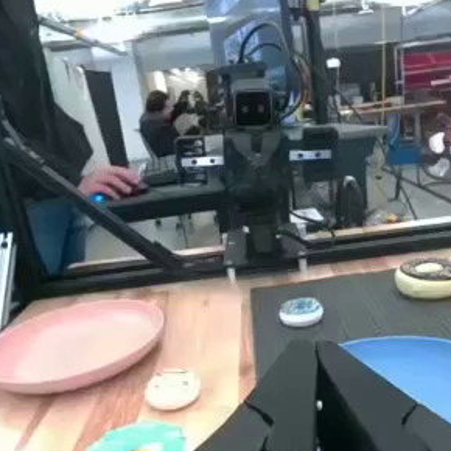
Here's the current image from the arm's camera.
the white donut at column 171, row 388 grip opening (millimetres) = 47
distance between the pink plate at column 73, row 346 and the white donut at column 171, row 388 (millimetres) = 185
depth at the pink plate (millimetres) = 575
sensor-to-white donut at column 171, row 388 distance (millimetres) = 450
